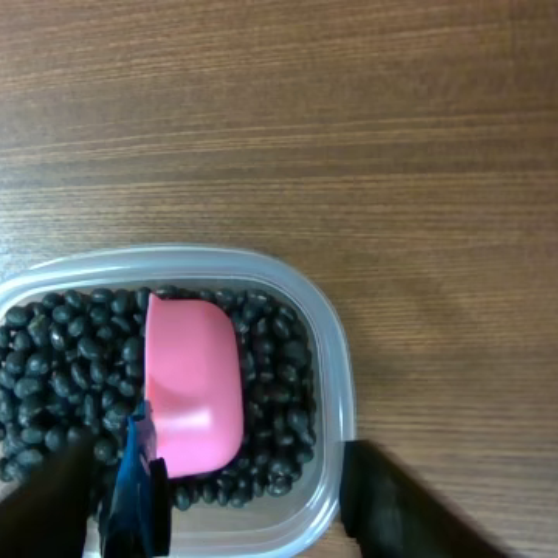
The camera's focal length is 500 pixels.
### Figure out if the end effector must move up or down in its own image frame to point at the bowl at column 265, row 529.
Down

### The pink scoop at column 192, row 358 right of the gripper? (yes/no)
No

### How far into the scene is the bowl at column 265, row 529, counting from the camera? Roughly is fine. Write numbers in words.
One hundred eighty-eight millimetres

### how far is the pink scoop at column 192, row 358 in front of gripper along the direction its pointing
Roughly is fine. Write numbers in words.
Eighty-eight millimetres

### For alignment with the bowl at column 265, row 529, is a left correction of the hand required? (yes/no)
No

